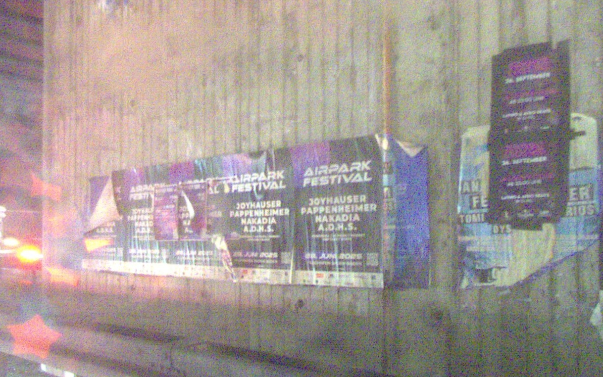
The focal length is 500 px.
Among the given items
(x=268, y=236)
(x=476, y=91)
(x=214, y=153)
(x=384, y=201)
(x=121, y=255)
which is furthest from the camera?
(x=121, y=255)

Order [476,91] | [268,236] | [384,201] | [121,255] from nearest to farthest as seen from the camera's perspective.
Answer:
[476,91] < [384,201] < [268,236] < [121,255]

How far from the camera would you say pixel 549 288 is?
7.72 ft

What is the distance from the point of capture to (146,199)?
12.9 ft

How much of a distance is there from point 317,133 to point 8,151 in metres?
20.2

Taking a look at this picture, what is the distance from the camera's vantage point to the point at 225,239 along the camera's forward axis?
134 inches

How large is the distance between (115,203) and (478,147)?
2.86 metres

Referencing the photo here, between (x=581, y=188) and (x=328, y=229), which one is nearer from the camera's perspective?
(x=581, y=188)

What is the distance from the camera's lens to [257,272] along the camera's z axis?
324cm

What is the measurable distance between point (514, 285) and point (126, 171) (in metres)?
3.04

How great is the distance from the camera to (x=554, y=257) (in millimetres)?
2363

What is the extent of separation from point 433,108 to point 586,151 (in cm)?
73

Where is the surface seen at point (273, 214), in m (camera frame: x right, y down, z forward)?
(-0.18, 0.16, 3.21)

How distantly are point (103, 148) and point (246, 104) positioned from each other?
1.63 m

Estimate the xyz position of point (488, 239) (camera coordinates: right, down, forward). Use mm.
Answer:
(890, 244, 2526)

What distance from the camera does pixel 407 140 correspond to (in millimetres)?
2851

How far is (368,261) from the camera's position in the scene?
2.83 meters

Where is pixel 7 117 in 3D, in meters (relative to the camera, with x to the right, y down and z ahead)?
(-8.62, -2.04, 14.15)

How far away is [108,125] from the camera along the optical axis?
4.29 m

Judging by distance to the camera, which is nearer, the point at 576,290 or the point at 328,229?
the point at 576,290

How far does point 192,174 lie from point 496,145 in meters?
2.05

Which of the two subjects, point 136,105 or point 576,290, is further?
point 136,105

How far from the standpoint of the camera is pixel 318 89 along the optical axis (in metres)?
3.14
